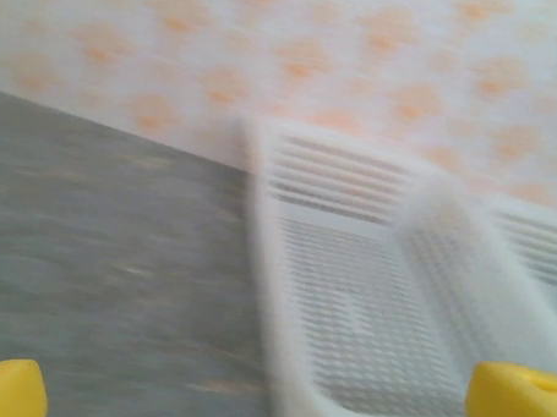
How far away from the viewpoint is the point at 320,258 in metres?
0.53

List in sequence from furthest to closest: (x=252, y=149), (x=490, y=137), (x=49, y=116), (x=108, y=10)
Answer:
(x=490, y=137) > (x=49, y=116) > (x=108, y=10) > (x=252, y=149)

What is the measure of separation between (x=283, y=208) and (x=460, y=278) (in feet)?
0.67

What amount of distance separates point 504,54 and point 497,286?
25.5 cm

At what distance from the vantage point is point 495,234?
1.671ft

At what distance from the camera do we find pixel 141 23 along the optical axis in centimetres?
50.4

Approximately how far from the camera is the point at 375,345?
46.3 centimetres

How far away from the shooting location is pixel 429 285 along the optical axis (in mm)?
542

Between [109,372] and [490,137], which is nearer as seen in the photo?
[109,372]

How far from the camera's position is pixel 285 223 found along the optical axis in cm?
55.5

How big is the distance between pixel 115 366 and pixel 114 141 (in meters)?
0.29

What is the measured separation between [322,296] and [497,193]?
31.5cm

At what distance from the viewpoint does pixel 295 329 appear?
307mm

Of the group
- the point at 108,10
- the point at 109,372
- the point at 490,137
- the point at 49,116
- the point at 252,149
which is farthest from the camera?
the point at 490,137

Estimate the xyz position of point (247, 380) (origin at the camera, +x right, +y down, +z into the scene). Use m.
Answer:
(-0.025, 0.139, 0.388)

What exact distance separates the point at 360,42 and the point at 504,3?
0.15 metres

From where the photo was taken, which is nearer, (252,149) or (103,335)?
(103,335)

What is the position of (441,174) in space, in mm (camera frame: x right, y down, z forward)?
(193, -41, 585)

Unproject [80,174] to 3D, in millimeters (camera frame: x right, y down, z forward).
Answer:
(-207, -36, 490)

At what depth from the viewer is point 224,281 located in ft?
1.50

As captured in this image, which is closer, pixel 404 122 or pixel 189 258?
pixel 189 258

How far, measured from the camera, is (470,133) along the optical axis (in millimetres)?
596

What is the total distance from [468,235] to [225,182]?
0.28 m
